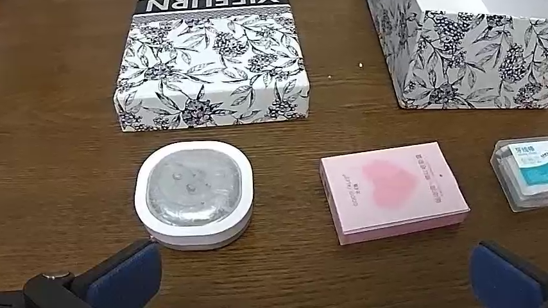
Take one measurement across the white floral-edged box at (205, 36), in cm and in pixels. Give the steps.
Real span: about 15.6 cm
Endpoints: (126, 42), (295, 30)
Span in pixels = sqrt((295 - 126)^2 + (42 - 30)^2) = 169 px
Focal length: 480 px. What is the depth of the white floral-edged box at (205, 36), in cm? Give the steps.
Depth = focal length * real span / span in pixels = 480 * 15.6 / 169 = 44.3 cm
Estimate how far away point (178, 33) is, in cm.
41.9
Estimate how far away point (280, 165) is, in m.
0.365
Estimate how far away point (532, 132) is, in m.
0.408
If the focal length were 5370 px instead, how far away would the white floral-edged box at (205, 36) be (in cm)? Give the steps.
Depth = focal length * real span / span in pixels = 5370 * 15.6 / 169 = 495.7 cm
